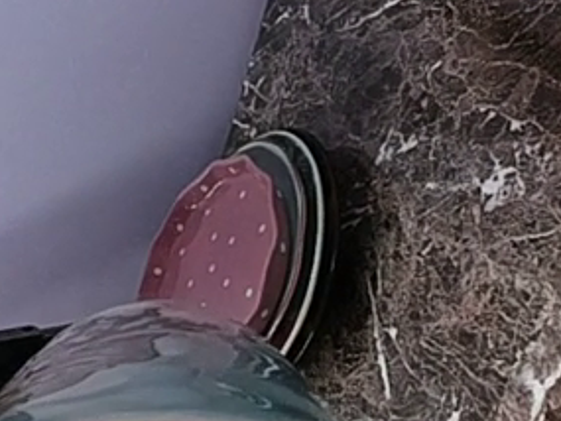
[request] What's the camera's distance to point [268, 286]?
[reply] 18.0 inches
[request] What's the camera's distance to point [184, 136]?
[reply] 29.4 inches
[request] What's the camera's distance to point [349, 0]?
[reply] 22.0 inches
